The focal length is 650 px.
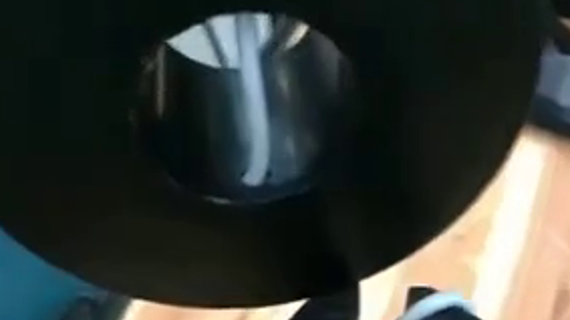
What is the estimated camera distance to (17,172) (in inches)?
3.52

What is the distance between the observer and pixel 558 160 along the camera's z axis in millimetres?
407

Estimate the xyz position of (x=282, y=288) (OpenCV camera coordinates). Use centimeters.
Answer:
(0.0, 2.0, 10.0)

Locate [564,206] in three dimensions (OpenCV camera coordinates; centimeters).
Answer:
(17.1, 2.8, 38.6)

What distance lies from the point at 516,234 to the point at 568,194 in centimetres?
4.7

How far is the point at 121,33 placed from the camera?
0.266 feet

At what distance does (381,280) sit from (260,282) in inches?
10.92

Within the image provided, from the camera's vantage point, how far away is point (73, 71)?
0.273 ft

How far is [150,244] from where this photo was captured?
95 mm

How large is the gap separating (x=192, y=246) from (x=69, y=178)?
0.02 meters

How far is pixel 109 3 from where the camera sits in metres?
0.08

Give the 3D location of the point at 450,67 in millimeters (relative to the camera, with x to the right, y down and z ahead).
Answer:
(21, -12, 83)

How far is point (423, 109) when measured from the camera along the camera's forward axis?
0.282 ft

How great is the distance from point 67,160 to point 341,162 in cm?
3.7

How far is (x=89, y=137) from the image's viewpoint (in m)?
0.09

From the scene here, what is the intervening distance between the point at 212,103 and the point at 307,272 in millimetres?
29

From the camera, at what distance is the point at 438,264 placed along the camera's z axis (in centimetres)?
36.9
